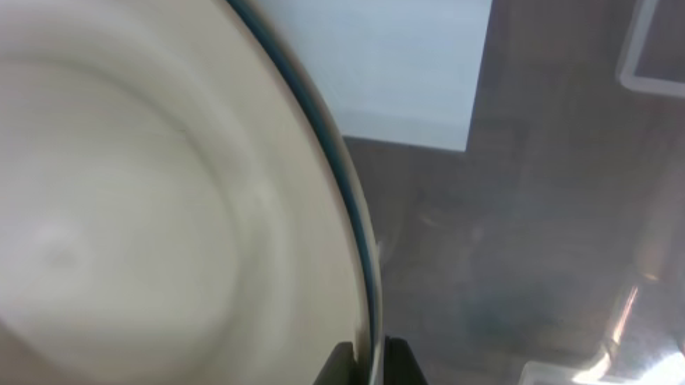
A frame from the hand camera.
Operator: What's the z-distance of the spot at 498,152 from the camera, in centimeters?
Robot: 14.3
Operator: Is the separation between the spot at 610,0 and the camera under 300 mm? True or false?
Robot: true
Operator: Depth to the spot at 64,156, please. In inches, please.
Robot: 5.8
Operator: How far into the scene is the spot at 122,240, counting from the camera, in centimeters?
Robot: 15.3
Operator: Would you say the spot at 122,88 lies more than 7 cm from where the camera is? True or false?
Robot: true
